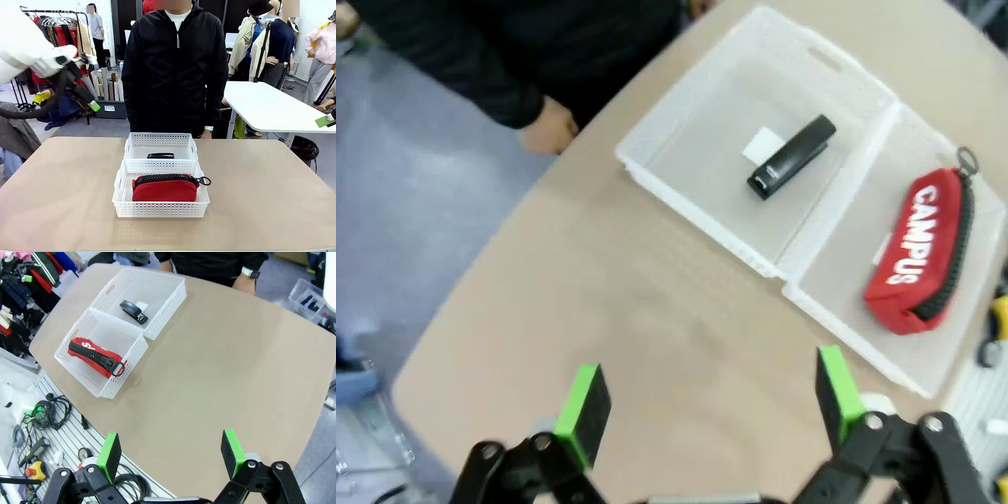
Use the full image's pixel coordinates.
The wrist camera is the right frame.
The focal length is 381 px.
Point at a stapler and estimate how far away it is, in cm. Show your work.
Pixel: (789, 156)
Opposite edges: (783, 145), (803, 168)
Size in the image = √((803 - 783)² + (168 - 145)²) = 30 px
Real size ≈ 3.4 cm
Distance from the camera = focal length × real size / size in the image = 381 × 3.4 / 30 = 43.2 cm
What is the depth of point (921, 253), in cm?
37.8
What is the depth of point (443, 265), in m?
1.314
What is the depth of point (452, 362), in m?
0.392
